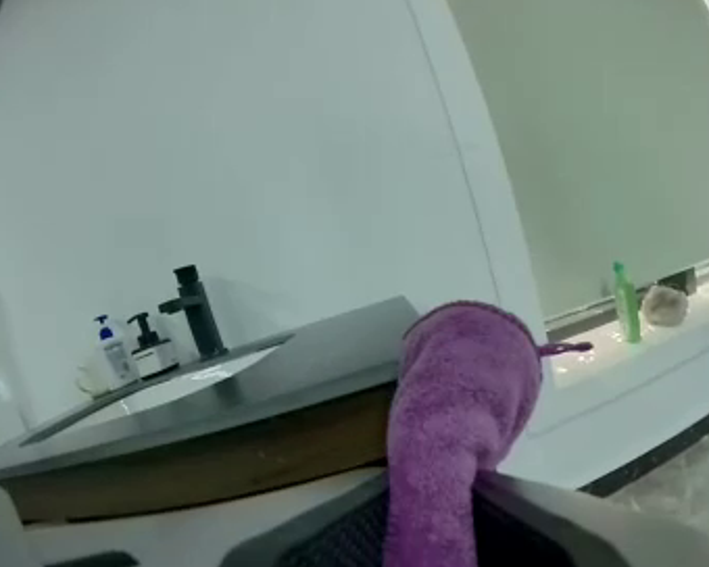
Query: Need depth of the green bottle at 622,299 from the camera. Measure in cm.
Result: 68.1 centimeters
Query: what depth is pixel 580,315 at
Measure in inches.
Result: 33.8 inches
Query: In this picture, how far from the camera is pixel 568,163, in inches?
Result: 30.0 inches
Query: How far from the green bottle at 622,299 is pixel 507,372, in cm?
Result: 90.8 centimeters
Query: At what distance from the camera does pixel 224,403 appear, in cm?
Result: 20.7 centimeters
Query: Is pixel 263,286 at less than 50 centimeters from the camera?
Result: No
